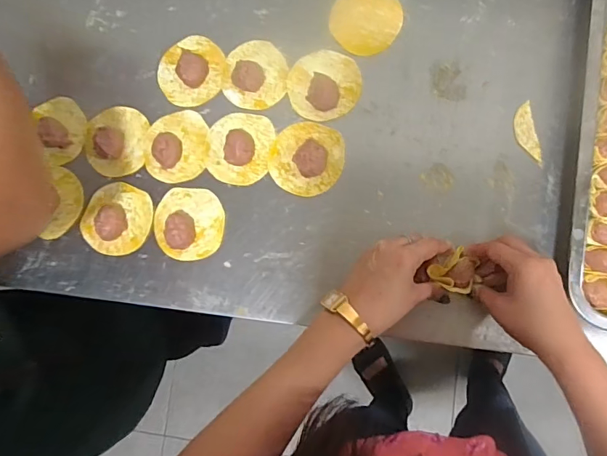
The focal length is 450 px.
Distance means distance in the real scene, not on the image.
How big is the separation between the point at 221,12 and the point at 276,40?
84 mm

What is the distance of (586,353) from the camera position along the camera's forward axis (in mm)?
337

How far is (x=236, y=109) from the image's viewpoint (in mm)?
527

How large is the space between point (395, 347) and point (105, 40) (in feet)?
3.447

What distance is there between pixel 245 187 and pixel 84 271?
20.6 centimetres

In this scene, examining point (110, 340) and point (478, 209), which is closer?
point (478, 209)

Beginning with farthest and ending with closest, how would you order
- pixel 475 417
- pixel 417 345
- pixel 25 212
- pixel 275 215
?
pixel 417 345 → pixel 475 417 → pixel 275 215 → pixel 25 212

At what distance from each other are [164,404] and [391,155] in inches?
42.23

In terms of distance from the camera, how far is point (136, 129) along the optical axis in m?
0.544

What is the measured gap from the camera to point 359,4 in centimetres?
50.4

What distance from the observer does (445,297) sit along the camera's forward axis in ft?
1.445

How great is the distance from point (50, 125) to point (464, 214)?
0.487 m

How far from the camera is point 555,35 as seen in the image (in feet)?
1.528

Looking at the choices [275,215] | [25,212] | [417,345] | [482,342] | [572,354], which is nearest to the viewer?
[572,354]

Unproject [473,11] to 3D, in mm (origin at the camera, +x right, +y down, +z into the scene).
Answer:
(189, -240, 485)

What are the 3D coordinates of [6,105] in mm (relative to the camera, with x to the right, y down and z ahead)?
(-235, -98, 377)

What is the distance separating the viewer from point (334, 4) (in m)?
0.510

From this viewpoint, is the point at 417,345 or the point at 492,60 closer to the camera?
the point at 492,60

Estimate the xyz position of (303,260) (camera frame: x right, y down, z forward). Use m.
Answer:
(0.001, 0.036, 0.495)

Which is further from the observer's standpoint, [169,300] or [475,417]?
[475,417]

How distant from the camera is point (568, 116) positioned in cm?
45.1

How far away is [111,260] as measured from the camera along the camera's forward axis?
53.3 cm

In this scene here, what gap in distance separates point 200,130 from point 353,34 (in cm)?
20.6
